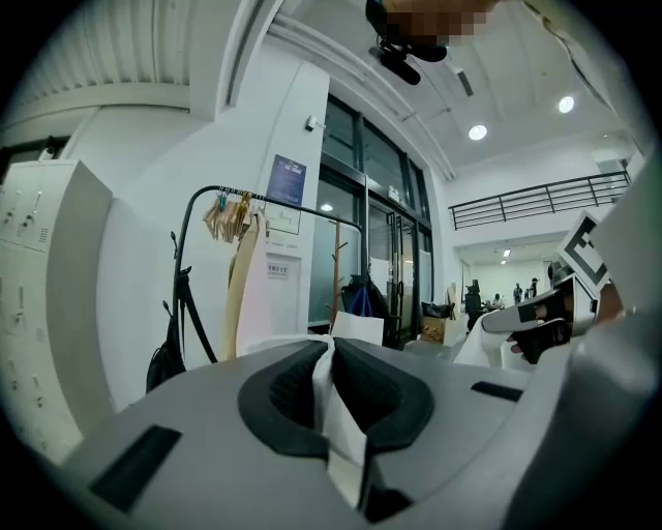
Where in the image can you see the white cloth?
(337, 414)

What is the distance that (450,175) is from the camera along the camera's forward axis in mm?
4396

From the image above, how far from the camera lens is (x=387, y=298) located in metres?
2.483

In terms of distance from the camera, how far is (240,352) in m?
0.383

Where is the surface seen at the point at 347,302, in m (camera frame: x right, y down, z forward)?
(0.182, 0.423, 1.605)

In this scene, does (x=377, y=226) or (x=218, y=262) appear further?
(x=377, y=226)

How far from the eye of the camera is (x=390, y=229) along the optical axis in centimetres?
271.8

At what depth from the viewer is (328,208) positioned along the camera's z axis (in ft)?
6.520

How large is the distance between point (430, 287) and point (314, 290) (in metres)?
3.465

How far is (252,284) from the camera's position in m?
0.445

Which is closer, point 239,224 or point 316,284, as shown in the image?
point 239,224

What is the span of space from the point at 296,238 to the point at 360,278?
90.2 centimetres

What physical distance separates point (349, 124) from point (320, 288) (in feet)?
10.457

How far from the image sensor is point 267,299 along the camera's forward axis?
19.03 inches

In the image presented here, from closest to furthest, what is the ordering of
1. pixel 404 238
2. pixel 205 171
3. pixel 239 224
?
1. pixel 239 224
2. pixel 205 171
3. pixel 404 238

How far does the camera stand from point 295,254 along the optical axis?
1206 millimetres

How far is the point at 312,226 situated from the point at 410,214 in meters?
2.603

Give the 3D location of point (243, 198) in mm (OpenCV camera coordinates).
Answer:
(-407, -304, 657)
